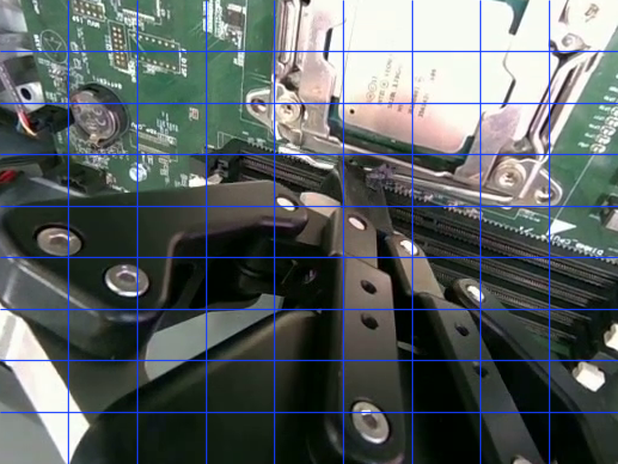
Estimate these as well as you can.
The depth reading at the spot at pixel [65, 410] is 6.4 cm.
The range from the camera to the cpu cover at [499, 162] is 13.4 cm.
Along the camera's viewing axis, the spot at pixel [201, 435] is 6.0 cm out.
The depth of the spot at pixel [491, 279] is 16.2 cm.
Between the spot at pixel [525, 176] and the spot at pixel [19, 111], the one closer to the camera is the spot at pixel [525, 176].
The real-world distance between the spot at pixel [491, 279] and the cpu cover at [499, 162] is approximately 4.7 cm.
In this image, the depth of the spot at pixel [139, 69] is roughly 16.7 cm.
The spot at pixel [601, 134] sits 12.4 cm from the camera.
